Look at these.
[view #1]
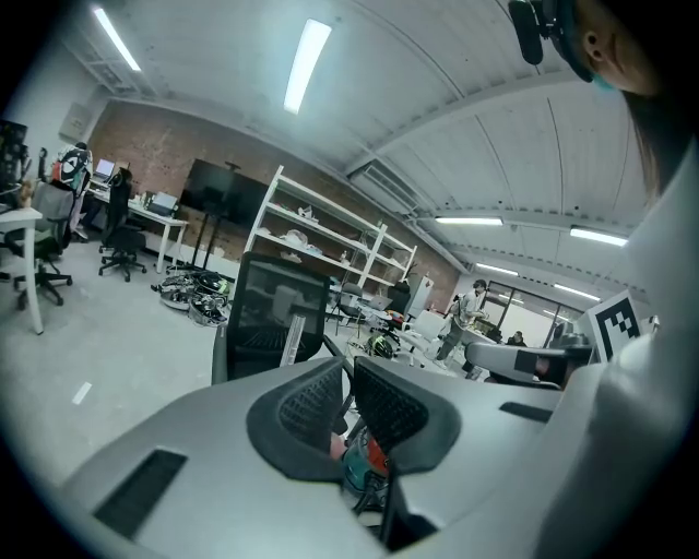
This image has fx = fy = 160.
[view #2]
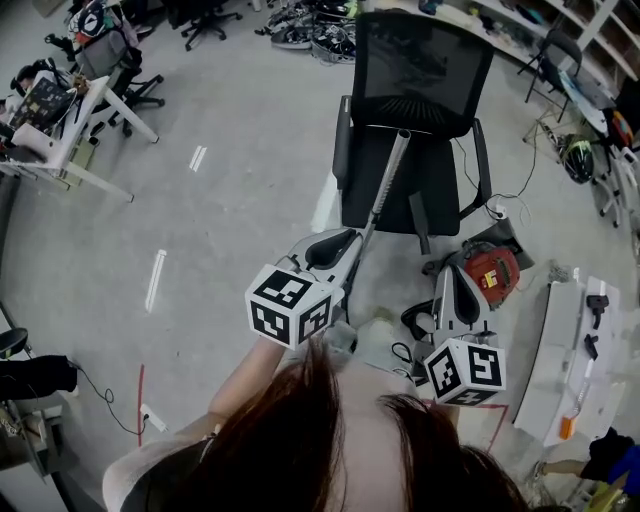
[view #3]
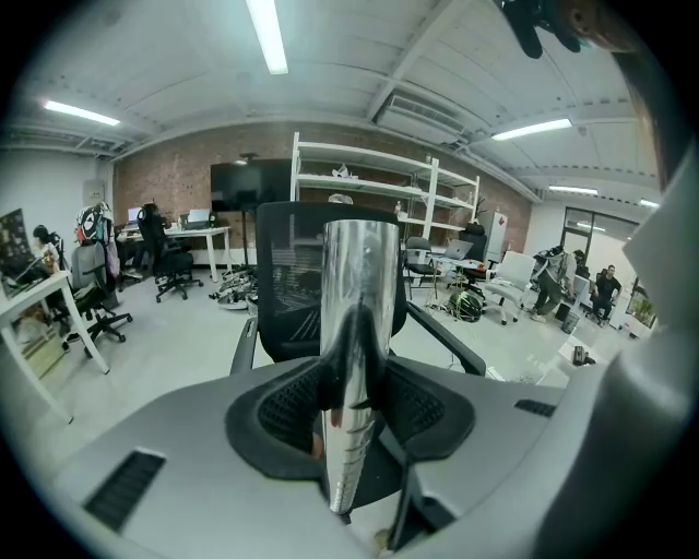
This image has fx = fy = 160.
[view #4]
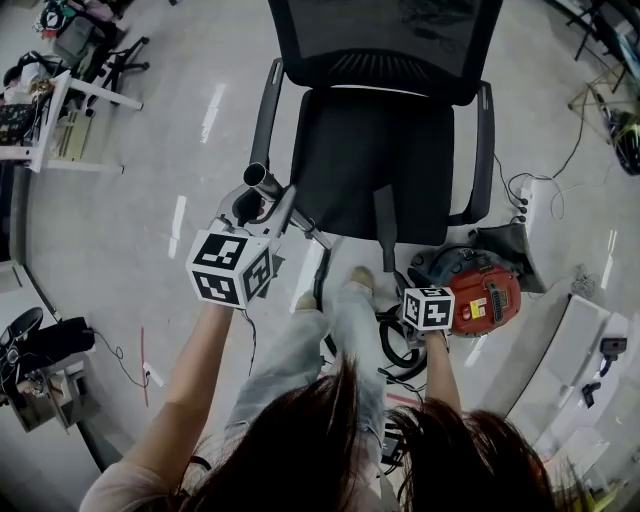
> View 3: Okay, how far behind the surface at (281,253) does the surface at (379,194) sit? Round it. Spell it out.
Two hundred thirty-three centimetres
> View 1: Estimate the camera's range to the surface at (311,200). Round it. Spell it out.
Two hundred seventy-eight centimetres
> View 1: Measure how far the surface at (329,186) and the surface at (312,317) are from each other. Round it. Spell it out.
Three hundred nine centimetres
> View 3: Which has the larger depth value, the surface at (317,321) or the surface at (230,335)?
The surface at (230,335)
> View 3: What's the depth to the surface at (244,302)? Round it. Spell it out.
One hundred fifty-six centimetres
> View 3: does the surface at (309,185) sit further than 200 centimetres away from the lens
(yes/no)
Yes
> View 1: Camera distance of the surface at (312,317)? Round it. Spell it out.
Eighty-eight centimetres
